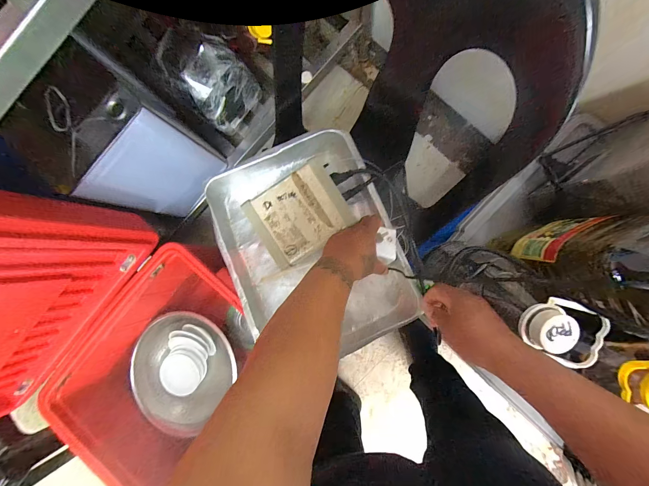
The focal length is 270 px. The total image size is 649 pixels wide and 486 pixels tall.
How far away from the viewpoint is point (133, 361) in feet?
2.818

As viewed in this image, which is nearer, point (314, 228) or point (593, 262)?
point (593, 262)

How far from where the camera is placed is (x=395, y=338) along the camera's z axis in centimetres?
96.9

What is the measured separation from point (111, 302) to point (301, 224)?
55.1 cm

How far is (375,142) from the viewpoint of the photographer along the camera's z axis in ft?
1.790

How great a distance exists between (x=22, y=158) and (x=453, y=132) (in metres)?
1.094

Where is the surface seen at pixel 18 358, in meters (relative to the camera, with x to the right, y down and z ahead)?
(-0.665, 0.251, 0.594)

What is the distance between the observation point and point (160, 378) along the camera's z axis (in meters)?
0.895

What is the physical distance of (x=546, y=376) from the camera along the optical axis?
0.292 metres

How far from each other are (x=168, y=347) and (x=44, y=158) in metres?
0.663

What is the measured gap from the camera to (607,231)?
361 mm

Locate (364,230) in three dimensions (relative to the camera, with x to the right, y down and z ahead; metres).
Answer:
(0.067, -0.022, 0.456)

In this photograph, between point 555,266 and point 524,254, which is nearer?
point 555,266

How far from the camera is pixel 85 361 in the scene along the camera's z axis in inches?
28.66

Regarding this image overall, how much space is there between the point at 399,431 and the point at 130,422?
837mm

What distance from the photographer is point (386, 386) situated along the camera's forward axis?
94.7 centimetres

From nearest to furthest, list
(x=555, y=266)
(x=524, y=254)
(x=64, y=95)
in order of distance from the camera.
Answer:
(x=555, y=266)
(x=524, y=254)
(x=64, y=95)

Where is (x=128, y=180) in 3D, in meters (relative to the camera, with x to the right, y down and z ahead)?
(-0.448, -0.143, 0.626)

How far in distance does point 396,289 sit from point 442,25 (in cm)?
46.9

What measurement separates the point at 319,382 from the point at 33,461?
95.1cm

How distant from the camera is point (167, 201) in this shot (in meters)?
0.753

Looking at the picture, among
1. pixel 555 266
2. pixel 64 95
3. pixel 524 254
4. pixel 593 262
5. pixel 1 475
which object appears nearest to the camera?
pixel 593 262

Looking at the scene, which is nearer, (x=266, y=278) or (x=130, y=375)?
(x=266, y=278)
